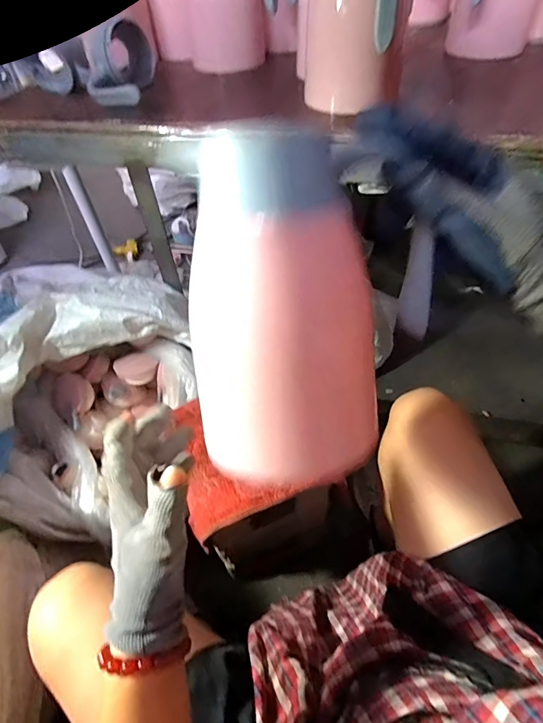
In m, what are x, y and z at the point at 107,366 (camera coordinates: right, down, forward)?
(-0.334, 0.011, 0.806)

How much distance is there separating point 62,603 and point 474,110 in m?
0.91

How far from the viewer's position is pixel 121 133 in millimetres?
587

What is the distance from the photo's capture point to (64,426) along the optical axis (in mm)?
694

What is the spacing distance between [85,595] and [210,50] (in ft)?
2.97

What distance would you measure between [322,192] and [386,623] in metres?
0.43

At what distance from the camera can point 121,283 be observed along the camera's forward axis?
745 mm

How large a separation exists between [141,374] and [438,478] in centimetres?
58.2

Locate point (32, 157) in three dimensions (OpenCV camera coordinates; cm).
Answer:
(-39.6, -33.8, 65.6)

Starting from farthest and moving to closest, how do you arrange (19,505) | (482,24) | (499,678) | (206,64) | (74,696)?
(206,64)
(482,24)
(19,505)
(74,696)
(499,678)

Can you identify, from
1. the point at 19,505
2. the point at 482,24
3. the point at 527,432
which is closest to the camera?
the point at 19,505

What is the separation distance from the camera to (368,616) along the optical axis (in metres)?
0.52

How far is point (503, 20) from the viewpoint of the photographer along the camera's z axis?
673 millimetres

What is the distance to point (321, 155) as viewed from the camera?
0.24 m

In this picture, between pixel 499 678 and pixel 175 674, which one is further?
pixel 499 678

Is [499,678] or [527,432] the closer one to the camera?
[499,678]

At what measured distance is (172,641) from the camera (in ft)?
0.96

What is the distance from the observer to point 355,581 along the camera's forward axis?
0.61 m

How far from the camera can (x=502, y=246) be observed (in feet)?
0.78

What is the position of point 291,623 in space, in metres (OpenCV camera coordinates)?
(0.025, 0.331, 0.498)

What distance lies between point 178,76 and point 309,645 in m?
0.98

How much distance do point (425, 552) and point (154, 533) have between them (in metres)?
0.33

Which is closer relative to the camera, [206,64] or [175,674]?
[175,674]
